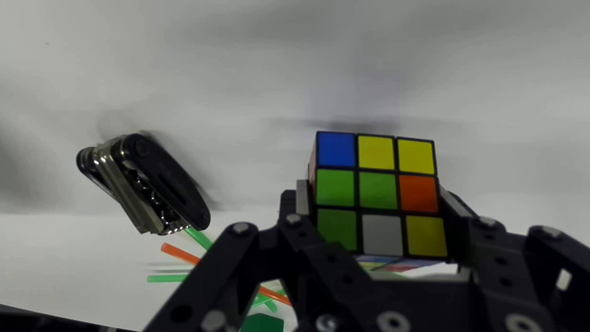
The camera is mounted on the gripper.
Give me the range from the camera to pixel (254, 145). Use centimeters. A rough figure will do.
21 cm
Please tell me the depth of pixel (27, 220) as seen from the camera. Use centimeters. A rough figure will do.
31 cm
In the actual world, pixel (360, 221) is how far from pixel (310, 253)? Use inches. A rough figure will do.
2 in
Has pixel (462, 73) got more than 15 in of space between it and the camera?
no
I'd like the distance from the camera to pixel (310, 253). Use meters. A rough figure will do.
0.10 m
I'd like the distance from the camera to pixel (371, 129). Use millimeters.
189 mm
